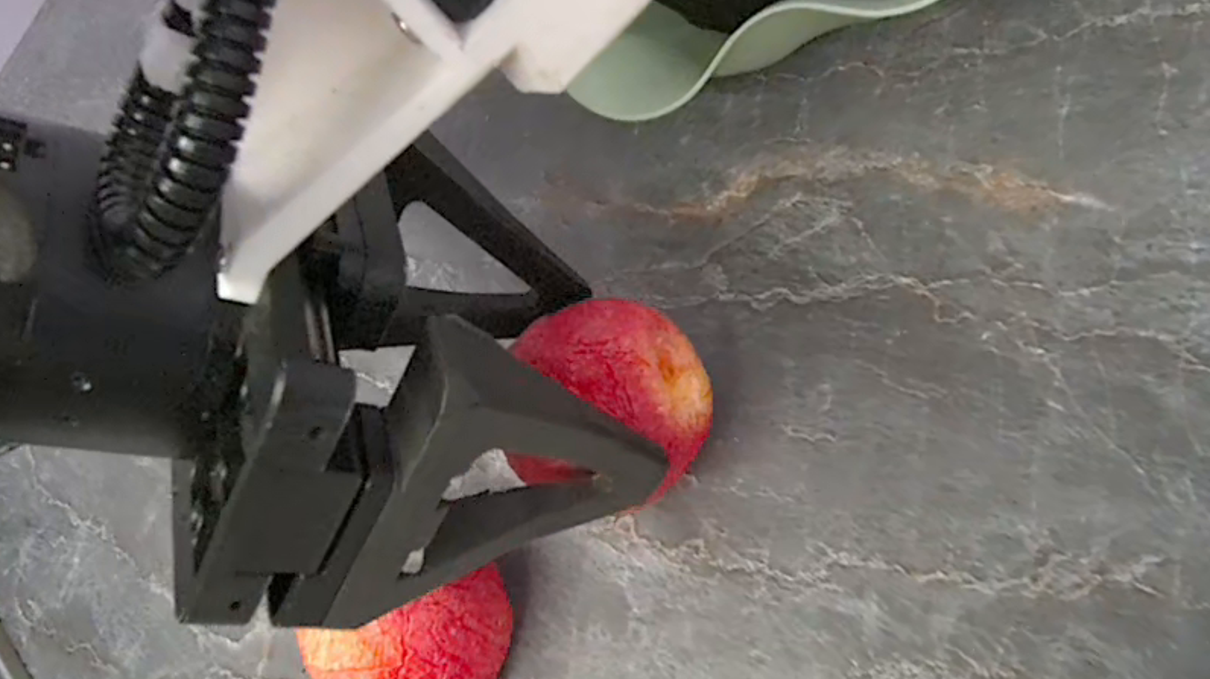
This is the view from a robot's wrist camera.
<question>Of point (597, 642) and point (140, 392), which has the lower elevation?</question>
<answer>Point (597, 642).</answer>
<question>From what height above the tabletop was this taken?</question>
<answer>24.5 cm.</answer>
